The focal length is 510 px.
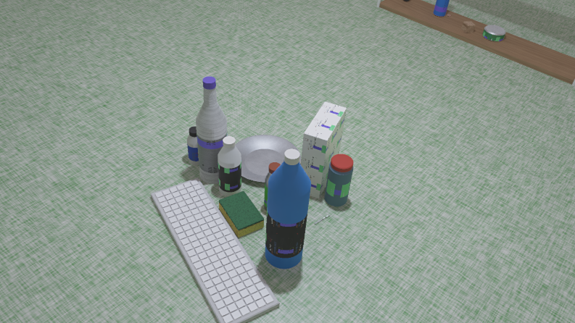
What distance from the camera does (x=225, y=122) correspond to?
1247 mm

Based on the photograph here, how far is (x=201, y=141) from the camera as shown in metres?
1.261

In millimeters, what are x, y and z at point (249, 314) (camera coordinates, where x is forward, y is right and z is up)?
(1049, -79, -317)

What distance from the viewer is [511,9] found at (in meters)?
2.311

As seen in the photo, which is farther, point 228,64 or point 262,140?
point 228,64

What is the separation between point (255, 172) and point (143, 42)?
2.674ft

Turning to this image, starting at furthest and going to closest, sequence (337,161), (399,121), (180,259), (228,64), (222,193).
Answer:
1. (228,64)
2. (399,121)
3. (222,193)
4. (337,161)
5. (180,259)

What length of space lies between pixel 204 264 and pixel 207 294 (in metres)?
0.076

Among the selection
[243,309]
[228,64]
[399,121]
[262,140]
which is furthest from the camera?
[228,64]

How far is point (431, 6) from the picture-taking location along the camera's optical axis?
2.231 m

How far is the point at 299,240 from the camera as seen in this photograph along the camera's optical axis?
1.107m

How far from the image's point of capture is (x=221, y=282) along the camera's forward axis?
1.102 metres

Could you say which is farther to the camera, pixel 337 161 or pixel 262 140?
pixel 262 140

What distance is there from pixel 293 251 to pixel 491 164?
71.3 cm

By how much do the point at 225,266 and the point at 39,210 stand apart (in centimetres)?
49.4

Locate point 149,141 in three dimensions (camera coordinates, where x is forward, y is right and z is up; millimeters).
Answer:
(1462, -396, 57)

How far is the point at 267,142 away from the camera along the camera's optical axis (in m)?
1.471

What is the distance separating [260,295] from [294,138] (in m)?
0.559

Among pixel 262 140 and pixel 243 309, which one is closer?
pixel 243 309

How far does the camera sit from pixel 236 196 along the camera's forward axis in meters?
1.274

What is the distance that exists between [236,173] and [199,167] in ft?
0.404

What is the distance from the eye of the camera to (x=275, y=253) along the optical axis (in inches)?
44.30

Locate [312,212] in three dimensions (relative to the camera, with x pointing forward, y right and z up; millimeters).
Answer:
(1292, 63, -131)
